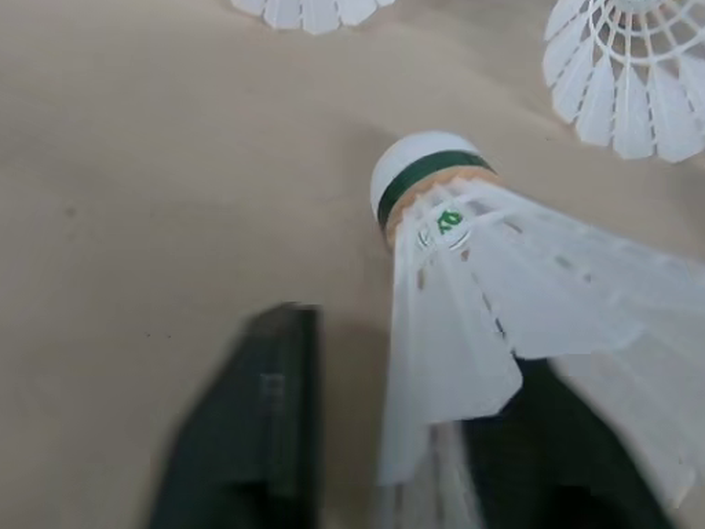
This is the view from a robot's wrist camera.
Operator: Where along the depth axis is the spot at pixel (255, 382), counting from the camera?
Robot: 66 millimeters.
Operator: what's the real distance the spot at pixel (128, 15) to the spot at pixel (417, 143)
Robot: 91 millimeters.
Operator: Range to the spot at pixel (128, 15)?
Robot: 143 millimeters.
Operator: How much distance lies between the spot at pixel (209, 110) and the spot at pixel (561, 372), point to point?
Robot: 95 millimeters.
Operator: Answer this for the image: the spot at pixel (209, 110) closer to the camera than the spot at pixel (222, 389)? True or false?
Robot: False.
